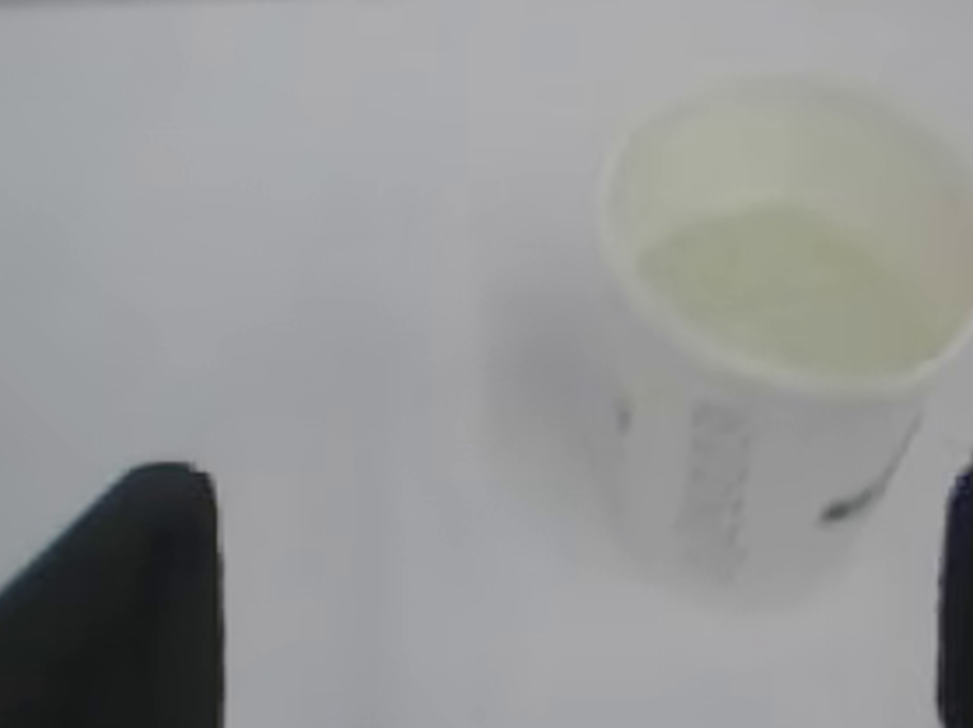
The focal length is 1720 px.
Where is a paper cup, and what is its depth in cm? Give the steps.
Position in the image: (796, 229)
Opposite edges: (796, 78), (796, 589)
Apparent size = 589 − 78 = 511 px
Actual size ≈ 11.8 cm
Distance = focal length × actual size / apparent size = 1720 × 11.8 / 511 = 39.7 cm
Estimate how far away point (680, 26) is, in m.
0.538
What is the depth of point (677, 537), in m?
0.390
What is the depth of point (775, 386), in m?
0.330
